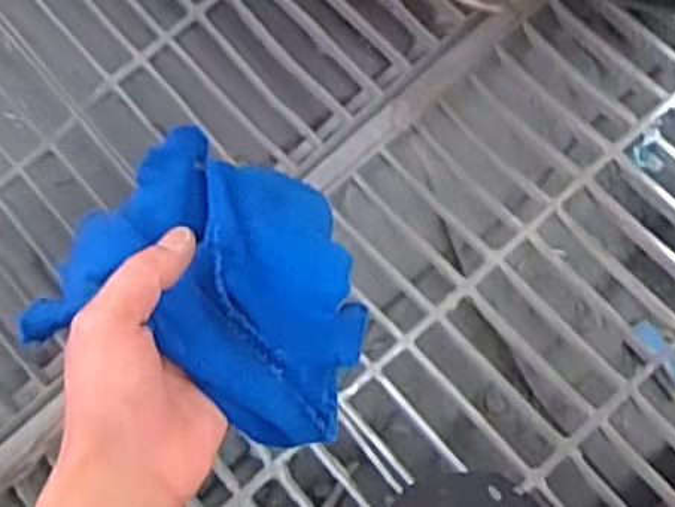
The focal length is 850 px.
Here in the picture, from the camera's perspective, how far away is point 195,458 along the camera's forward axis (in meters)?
0.378

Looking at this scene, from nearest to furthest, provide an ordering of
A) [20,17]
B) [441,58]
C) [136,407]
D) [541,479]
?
[136,407] → [541,479] → [441,58] → [20,17]

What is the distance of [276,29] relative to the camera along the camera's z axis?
99.8cm

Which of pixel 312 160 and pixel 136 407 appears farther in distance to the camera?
pixel 312 160

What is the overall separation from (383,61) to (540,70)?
18.1cm

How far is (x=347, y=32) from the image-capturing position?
0.987 meters

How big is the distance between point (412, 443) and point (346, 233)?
0.879 ft

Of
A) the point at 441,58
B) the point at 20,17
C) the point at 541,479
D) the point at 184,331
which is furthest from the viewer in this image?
the point at 20,17

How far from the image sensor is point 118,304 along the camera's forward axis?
353mm

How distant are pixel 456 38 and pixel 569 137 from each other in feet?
0.572

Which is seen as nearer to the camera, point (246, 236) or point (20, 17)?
point (246, 236)

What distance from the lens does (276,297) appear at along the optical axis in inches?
15.66

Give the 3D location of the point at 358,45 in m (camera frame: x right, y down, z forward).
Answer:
(0.024, -0.244, 0.991)

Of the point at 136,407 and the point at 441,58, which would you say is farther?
the point at 441,58

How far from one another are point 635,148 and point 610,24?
17.5 cm

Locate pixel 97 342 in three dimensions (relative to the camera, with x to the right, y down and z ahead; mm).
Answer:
(-98, 36, 347)

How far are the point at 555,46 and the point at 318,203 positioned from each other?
0.566 metres

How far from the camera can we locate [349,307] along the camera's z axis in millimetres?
432

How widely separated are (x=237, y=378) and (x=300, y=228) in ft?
0.252

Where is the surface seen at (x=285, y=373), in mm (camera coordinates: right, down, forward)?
(-25, 57, 401)

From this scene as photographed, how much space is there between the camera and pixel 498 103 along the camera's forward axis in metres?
0.923

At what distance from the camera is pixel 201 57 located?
1057mm

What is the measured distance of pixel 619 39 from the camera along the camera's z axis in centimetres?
96.2
